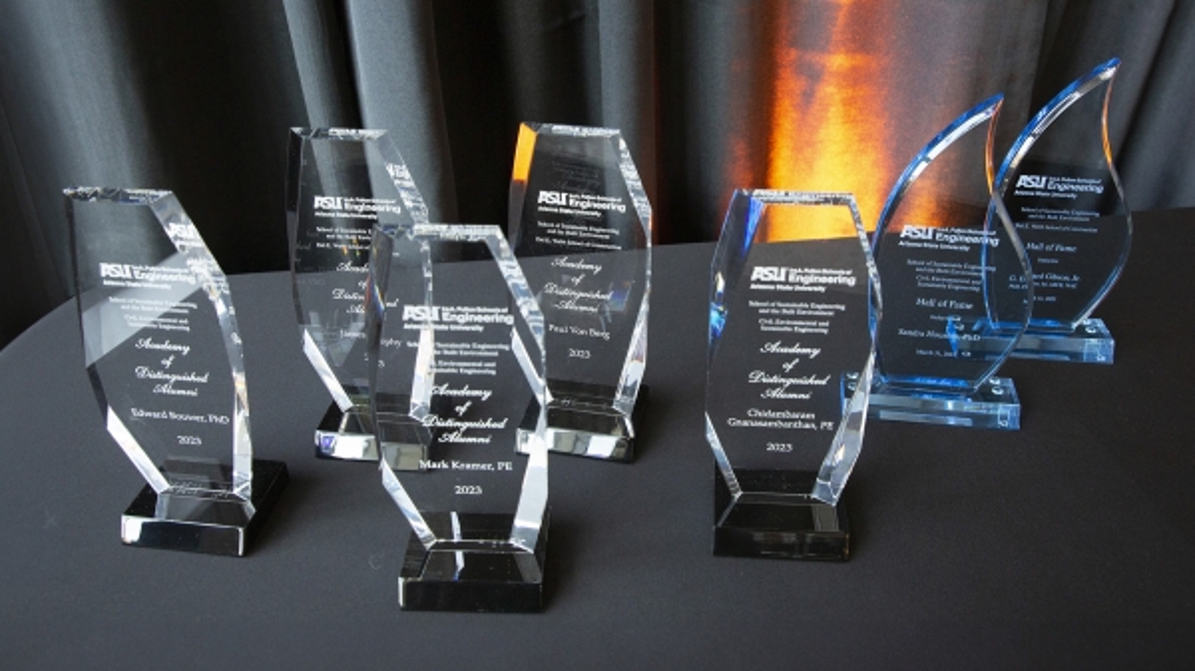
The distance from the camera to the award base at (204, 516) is 78.1 cm.
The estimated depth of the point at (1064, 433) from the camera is 86.1 cm.
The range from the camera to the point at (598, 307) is 83.7 cm.
